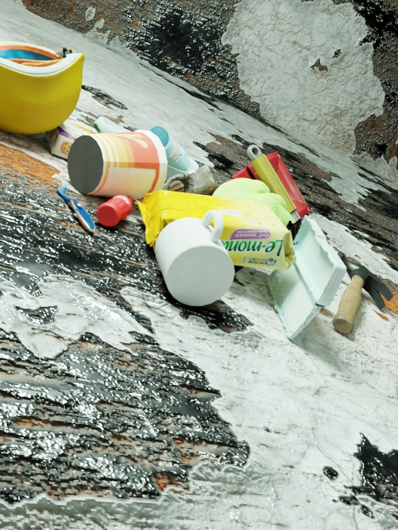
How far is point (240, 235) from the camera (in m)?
1.032
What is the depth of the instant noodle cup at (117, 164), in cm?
111.4
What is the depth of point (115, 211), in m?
1.032
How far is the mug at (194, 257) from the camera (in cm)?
91.4
